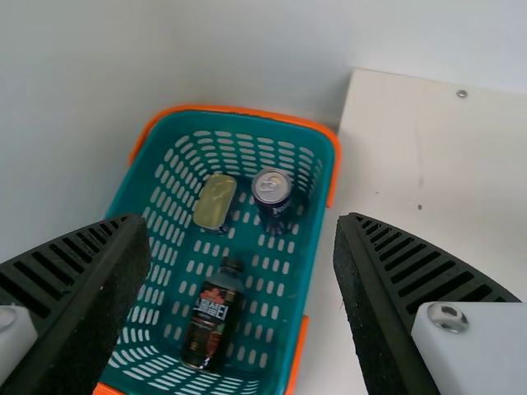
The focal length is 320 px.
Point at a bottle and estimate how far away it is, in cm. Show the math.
Pixel: (214, 318)
Edge pixels: (196, 368), (233, 262)
Size in the image = √((233 − 196)² + (368 − 262)²) = 112 px
Physical size ≈ 15.6 cm
Depth = focal length × physical size ÷ size in the image = 320 × 15.6 ÷ 112 = 44.6 cm
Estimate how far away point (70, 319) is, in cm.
7.1
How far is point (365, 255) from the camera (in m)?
0.10
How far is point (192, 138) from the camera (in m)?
0.52
